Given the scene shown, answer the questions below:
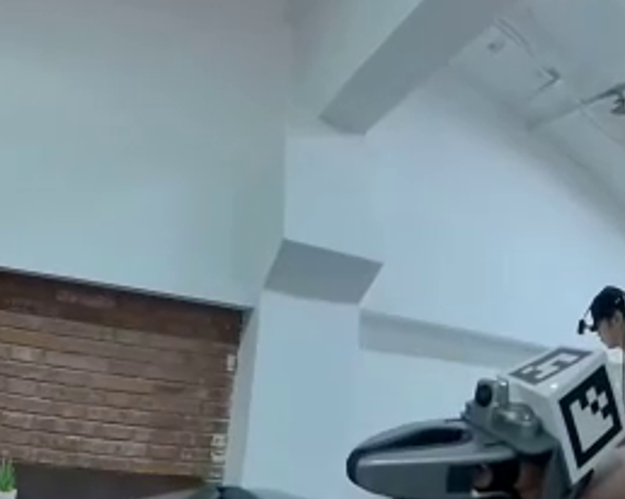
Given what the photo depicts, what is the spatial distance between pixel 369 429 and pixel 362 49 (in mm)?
1494

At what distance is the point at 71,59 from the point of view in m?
1.21

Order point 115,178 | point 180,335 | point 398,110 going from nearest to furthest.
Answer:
point 115,178 → point 180,335 → point 398,110

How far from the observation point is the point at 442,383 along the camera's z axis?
180.5cm

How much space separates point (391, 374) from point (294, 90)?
1355mm

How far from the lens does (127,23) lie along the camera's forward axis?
1.37 meters

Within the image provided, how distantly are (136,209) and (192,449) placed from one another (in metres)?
0.91

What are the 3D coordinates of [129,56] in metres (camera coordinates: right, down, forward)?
(-0.705, -0.830, 1.328)

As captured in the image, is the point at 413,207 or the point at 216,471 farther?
the point at 413,207

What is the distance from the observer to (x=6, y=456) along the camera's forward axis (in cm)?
82.7

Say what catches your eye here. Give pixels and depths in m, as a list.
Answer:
- small green plant (1, 478): 0.566 m

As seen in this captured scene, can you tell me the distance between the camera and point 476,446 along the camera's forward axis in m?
0.23

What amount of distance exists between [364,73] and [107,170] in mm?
935

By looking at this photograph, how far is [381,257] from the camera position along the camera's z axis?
134.9 cm

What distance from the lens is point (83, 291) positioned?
112.7 centimetres

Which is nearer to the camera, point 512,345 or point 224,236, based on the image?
point 224,236

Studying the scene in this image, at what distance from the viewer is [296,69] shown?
65.36 inches

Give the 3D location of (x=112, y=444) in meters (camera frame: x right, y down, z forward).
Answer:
(-0.679, 0.686, 1.031)
